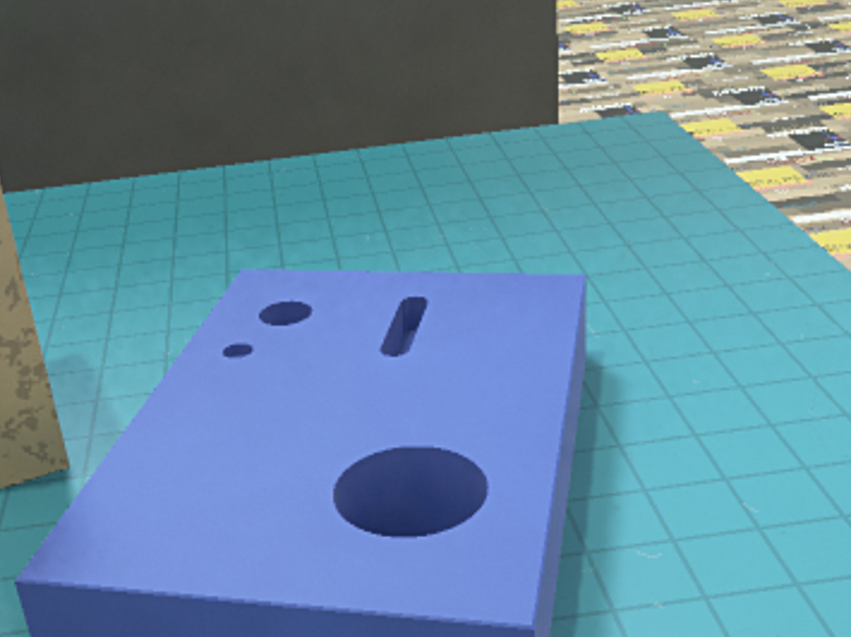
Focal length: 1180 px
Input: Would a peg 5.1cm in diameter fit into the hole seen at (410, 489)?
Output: No
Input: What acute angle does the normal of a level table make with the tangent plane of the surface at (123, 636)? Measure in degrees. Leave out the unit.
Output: 0
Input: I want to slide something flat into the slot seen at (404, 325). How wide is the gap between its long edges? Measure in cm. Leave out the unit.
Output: 0.8
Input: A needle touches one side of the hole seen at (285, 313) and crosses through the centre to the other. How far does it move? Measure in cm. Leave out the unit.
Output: 1.6
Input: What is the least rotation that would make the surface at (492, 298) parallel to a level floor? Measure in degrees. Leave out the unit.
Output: 0
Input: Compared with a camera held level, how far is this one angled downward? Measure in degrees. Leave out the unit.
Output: 27
